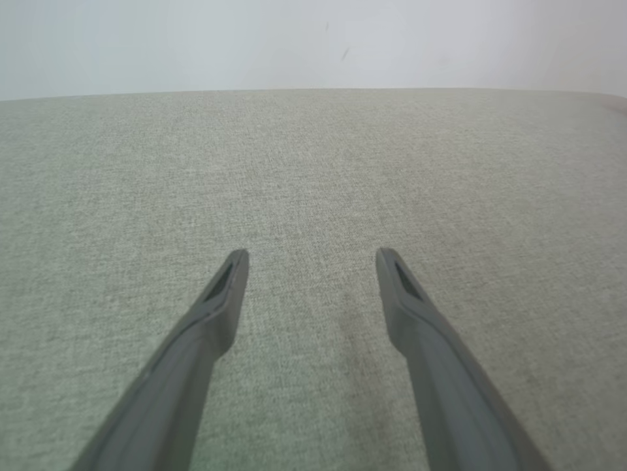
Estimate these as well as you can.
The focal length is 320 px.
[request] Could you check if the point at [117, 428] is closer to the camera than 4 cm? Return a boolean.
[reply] False
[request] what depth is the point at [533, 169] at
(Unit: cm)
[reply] 22.4 cm
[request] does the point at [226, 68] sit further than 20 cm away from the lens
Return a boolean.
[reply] True
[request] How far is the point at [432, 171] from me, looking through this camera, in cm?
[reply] 20.8 cm
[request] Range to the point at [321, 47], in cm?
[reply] 49.6 cm
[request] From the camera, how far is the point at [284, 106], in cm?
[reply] 27.7 cm
